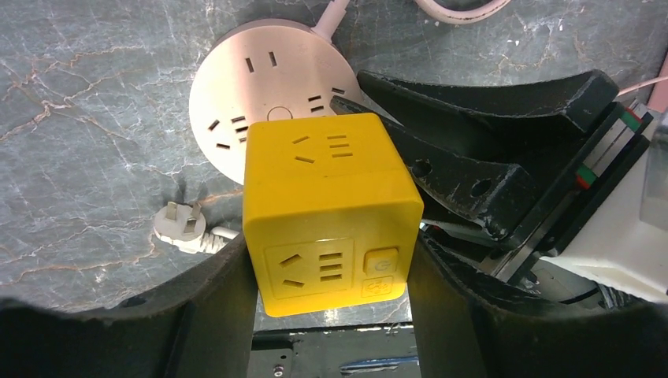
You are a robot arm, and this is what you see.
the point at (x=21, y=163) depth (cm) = 21.4
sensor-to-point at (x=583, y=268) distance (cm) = 9.4
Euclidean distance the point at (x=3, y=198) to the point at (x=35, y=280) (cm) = 7.6
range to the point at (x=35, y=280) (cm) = 26.1
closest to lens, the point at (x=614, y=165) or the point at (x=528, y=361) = point at (x=528, y=361)
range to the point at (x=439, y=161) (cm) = 13.5
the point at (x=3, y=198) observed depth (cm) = 22.4
